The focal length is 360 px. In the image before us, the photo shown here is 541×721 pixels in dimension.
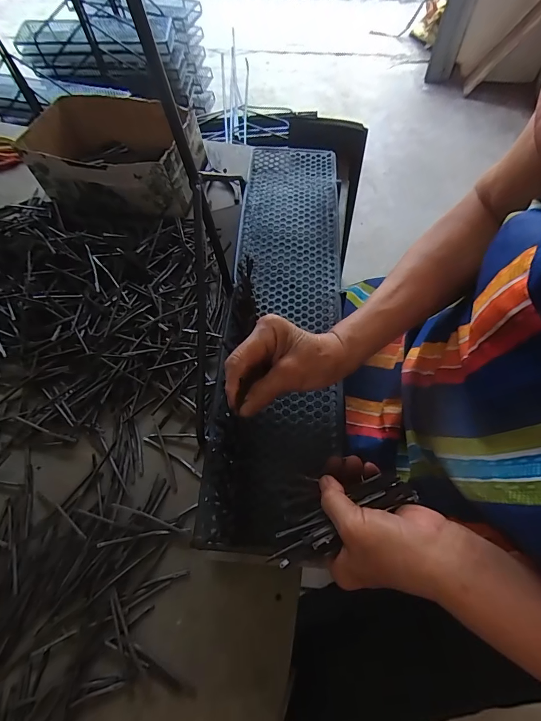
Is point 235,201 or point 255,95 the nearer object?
point 235,201

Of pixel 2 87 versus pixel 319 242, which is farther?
pixel 2 87

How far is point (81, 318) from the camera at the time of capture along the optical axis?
541mm

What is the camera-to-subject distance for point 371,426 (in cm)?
47.8

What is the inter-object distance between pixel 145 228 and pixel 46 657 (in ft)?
1.941

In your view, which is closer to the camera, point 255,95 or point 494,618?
point 494,618

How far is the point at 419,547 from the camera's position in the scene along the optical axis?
0.804ft

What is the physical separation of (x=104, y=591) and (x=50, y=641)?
0.065 meters

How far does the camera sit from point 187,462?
0.448m

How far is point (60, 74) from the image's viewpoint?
1.613m

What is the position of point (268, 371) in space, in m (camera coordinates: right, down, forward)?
(-0.001, 0.010, 0.314)

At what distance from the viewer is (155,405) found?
485 millimetres

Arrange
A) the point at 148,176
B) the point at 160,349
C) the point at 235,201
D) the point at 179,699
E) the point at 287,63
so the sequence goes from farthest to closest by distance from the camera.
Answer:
the point at 287,63 > the point at 235,201 > the point at 148,176 > the point at 160,349 > the point at 179,699

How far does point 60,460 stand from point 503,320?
500 mm

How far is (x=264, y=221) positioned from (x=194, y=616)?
19.71 inches

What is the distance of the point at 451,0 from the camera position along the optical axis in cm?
154.0

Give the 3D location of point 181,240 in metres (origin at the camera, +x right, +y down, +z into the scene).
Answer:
(-0.151, -0.203, 0.605)

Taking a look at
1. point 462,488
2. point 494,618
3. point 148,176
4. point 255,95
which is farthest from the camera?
point 255,95

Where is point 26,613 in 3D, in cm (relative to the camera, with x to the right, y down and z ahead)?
(-25.4, 26.4, 37.2)

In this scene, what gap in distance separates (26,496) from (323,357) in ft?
1.319

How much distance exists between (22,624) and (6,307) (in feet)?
1.411

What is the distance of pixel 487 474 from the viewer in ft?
0.913

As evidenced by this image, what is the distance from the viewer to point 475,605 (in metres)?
0.228
